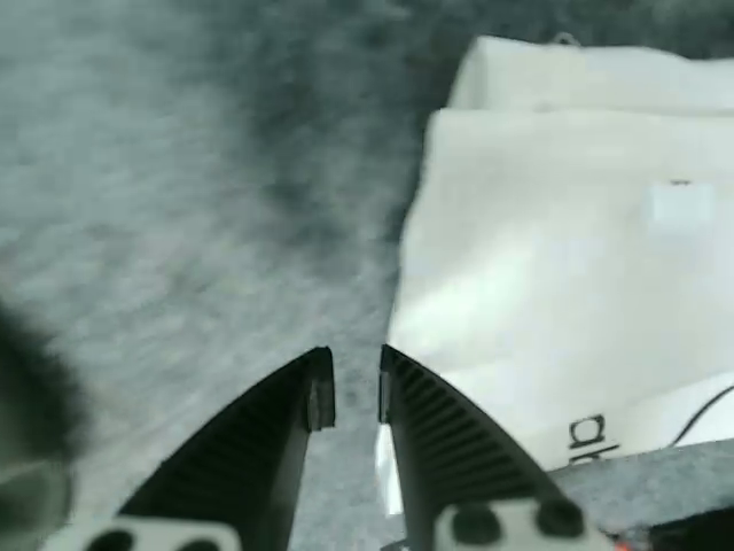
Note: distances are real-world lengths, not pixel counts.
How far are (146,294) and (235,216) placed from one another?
0.107ft

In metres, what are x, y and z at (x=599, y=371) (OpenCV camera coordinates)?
(0.076, 0.030, 0.169)

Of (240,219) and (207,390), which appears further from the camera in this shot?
(207,390)

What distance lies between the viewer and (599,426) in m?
0.187

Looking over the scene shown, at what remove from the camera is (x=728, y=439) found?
0.682 ft

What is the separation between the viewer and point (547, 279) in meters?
0.143

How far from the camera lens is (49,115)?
0.104 m

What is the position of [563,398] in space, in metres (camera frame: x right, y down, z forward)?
(0.067, 0.041, 0.175)

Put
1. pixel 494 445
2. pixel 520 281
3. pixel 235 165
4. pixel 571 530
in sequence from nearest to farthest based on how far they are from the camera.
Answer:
pixel 571 530, pixel 494 445, pixel 235 165, pixel 520 281

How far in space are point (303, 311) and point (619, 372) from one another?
0.350 ft

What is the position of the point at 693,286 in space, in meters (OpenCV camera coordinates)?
(0.096, 0.003, 0.152)

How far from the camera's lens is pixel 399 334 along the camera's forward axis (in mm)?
149

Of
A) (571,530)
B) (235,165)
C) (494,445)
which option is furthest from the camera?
(235,165)

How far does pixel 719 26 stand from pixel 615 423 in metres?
0.132

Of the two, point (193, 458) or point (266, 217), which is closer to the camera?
point (193, 458)

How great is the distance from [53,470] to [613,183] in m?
0.162

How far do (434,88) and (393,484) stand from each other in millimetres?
143

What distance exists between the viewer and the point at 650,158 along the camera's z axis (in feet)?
0.413

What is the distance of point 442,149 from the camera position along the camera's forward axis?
0.119 m

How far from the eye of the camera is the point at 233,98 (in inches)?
4.20

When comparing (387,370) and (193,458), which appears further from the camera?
(387,370)

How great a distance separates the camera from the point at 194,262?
128 mm

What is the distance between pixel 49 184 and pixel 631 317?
0.517 feet
